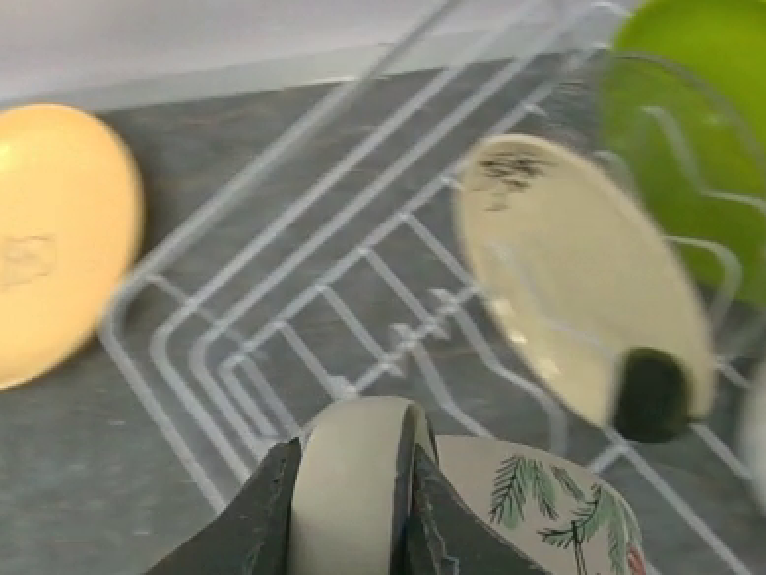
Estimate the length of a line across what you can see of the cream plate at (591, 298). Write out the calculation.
True size ~ 14.8 cm
Edges: (480, 143), (686, 426)
Apparent size = sqrt((686 - 480)**2 + (426 - 143)**2) = 350 px
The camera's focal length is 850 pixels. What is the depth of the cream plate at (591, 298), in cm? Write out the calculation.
Depth = focal length * true size / apparent size = 850 * 14.8 / 350 = 35.9 cm
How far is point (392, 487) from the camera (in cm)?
11.1
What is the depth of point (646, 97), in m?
0.366
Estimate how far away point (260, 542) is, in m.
0.097
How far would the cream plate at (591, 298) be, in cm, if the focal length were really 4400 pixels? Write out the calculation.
Depth = focal length * true size / apparent size = 4400 * 14.8 / 350 = 186.1 cm
